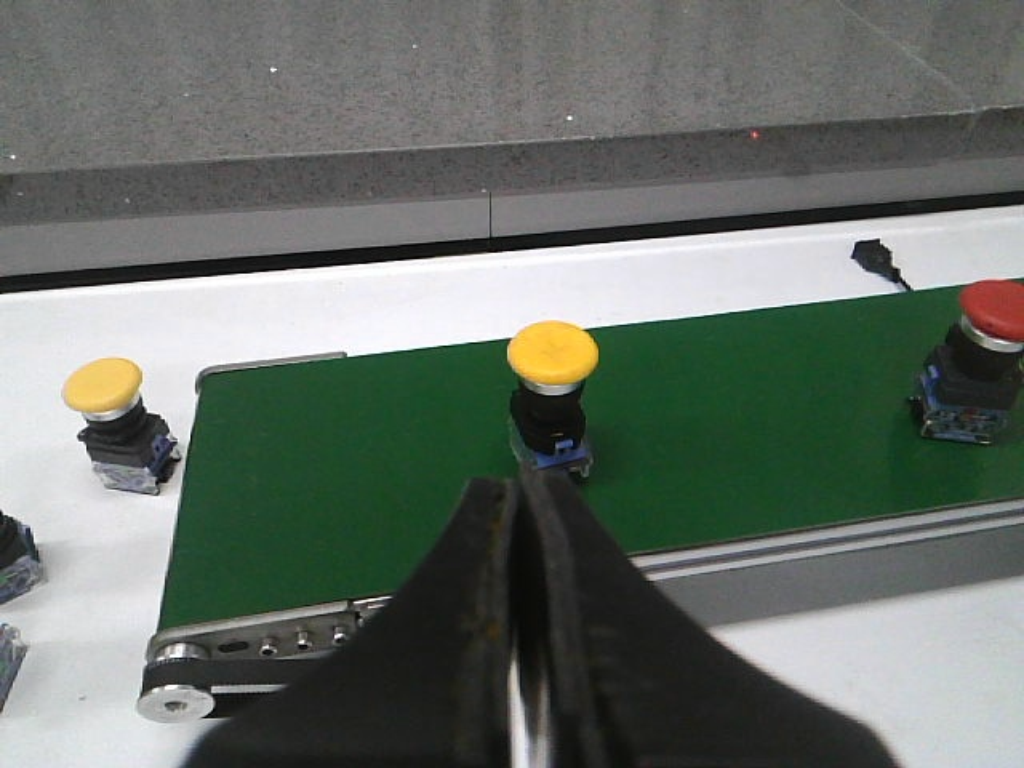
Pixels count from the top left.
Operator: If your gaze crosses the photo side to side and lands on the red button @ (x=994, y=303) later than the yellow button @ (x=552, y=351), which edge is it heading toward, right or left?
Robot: Right
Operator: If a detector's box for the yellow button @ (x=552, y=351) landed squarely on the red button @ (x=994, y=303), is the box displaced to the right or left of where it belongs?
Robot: Right
